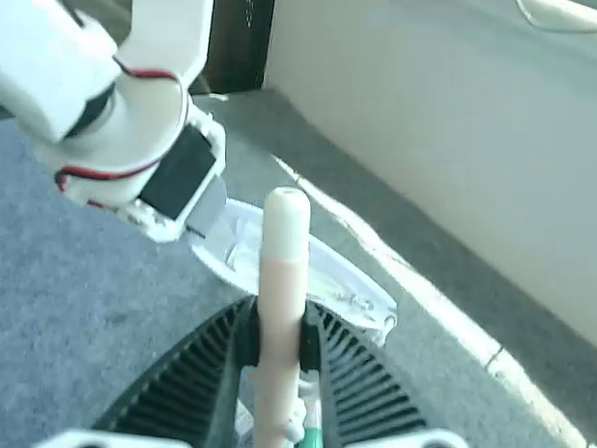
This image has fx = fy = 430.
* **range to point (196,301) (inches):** 15.9
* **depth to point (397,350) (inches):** 15.8
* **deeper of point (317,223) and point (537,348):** point (317,223)
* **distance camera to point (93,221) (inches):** 18.2
